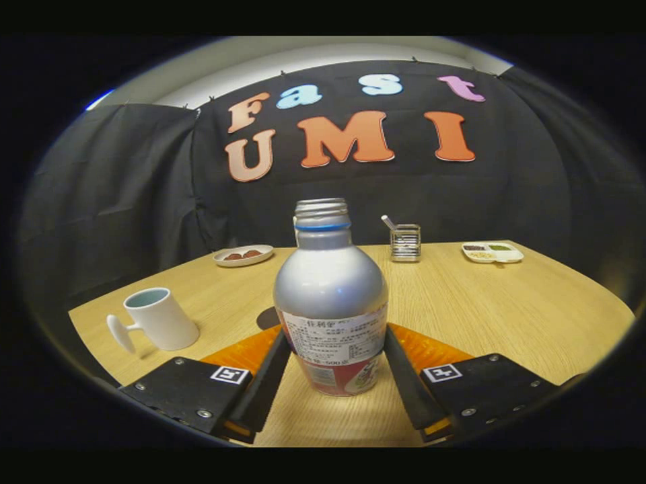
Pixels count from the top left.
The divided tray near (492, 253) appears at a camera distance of 46.9 centimetres.
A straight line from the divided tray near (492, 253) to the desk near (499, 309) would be 31.9 centimetres long.
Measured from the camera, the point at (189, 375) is 6.4 centimetres away.
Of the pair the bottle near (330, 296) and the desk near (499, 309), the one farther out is the desk.
